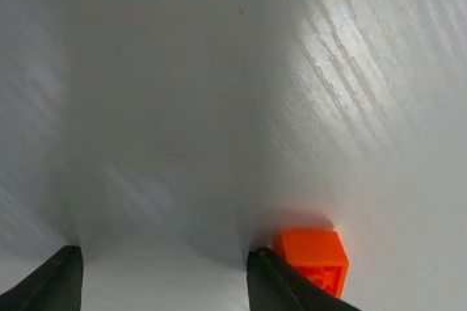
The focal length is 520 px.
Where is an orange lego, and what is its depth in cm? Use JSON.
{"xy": [315, 253], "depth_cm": 13.5}
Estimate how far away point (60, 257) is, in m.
0.129
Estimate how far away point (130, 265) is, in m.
0.151
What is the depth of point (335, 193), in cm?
13.5
